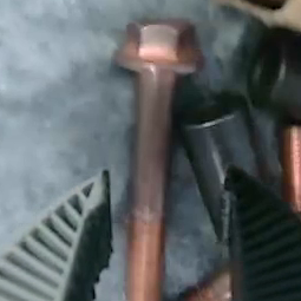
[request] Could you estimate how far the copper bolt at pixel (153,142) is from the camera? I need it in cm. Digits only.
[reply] 13
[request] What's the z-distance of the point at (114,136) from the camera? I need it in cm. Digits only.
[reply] 13
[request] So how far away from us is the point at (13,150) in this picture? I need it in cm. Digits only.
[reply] 13
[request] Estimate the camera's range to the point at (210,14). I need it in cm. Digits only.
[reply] 13
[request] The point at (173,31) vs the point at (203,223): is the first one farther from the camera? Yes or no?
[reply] no
